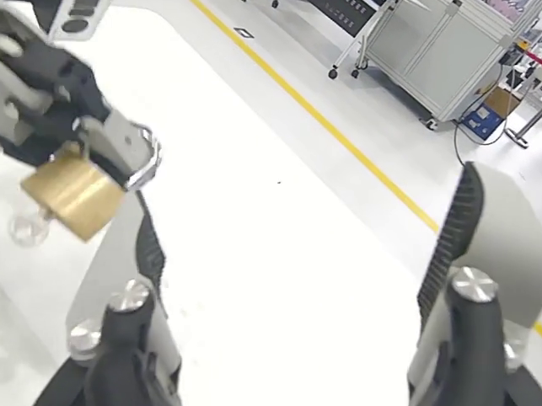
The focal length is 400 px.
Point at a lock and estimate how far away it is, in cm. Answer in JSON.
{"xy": [74, 197], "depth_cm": 21.8}
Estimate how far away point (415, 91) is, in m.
3.290
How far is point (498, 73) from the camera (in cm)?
315.9
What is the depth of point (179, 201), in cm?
43.2
